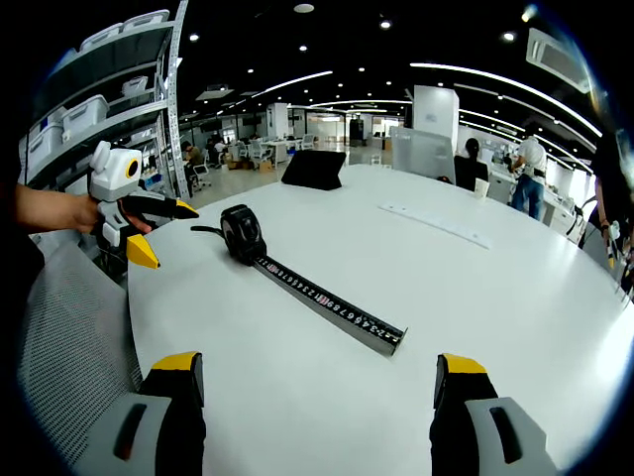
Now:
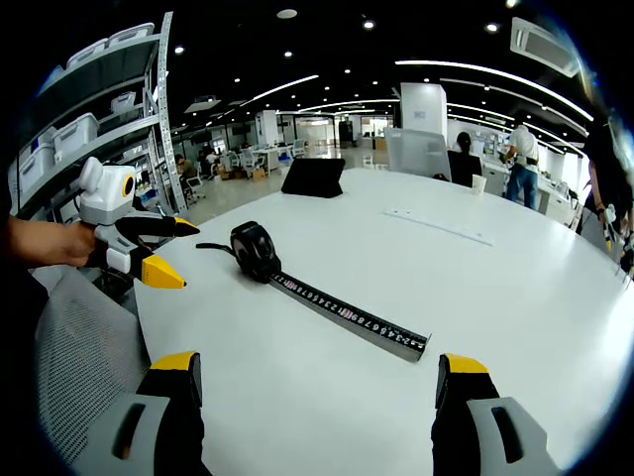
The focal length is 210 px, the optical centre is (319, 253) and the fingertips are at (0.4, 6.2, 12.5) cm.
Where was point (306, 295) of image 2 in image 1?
[286, 278]
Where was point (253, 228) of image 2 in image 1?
[241, 210]
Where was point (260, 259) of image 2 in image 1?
[245, 241]
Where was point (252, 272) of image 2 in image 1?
[237, 254]
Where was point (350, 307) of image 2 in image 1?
[326, 294]
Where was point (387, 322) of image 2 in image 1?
[363, 312]
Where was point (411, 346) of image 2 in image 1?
[385, 339]
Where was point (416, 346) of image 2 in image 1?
[390, 339]
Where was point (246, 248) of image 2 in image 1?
[233, 229]
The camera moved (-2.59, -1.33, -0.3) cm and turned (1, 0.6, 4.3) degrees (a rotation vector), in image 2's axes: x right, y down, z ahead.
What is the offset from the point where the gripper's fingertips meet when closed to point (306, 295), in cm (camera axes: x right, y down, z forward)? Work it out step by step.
Same point in image 1: (286, 278)
Lens distortion: small
Without the rotation = (286, 278) rotated by (-1, -0.6, -4.3) degrees = (286, 284)
Parallax in x = 286 - 306 = -20 px
Pixels from centre = 286 - 319 = -33 px
Depth = (focal length * move right - pixels from centre * move ahead) / parallax = (210 * (-2.59) - (-33) * (-0.3)) / (-20) = (-543.9 - 9.9) / (-20) = -553.8 / (-20) = 27.7 cm
Right of the camera = (x - centre x) * depth / focal length = (306 - 319) * 27.7 / 210 = -1.7 cm
Down from the camera = (y - centre y) * depth / focal length = (295 - 253) * 27.7 / 210 = 5.5 cm
From the fingertips = (right, down, depth) - fingertips = (-1.7, 5.5, 27.7) - (0.4, 6.2, 12.5) = (-2.1, -0.7, 15.2) cm
Between the fingers? no
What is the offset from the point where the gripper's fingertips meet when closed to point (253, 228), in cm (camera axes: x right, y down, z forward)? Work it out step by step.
Same point in image 1: (241, 210)
Lens distortion: too large to triangulate
Depth by eye ≈ 31.2 cm
Right of the camera ≈ -10.2 cm
Down from the camera ≈ -3.9 cm
From the fingertips = (right, down, depth) - fingertips = (-10.2, -3.9, 31.2) - (0.4, 6.2, 12.5) = (-10.6, -10.1, 18.7) cm
Between the fingers? no
